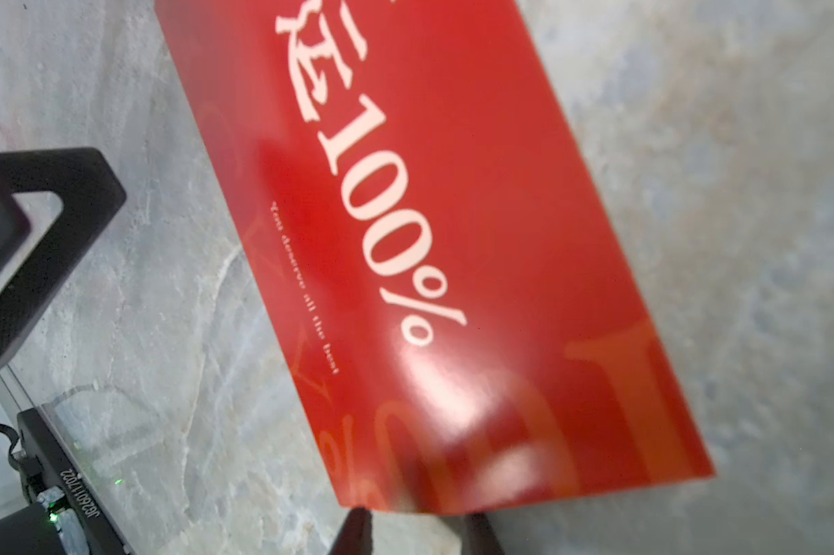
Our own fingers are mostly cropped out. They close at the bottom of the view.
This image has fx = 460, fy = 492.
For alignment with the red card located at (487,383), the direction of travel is right.
